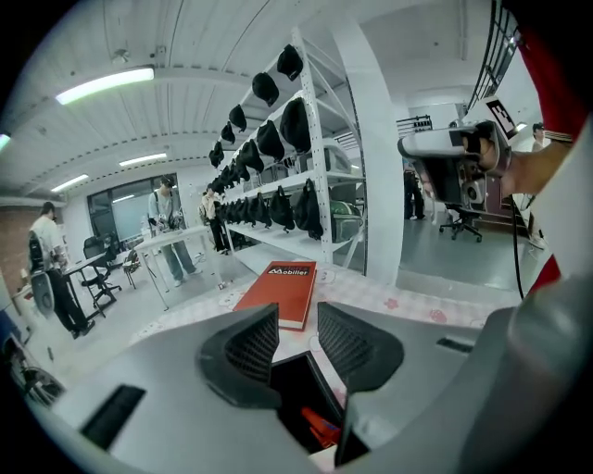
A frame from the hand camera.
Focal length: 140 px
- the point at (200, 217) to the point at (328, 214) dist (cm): 292.4
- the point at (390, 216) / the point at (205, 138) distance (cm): 404.1
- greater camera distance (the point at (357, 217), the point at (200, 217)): point at (200, 217)
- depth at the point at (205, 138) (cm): 261.2
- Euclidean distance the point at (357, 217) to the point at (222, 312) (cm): 87.6
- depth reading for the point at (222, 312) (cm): 33.1
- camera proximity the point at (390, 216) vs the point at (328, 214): point at (328, 214)
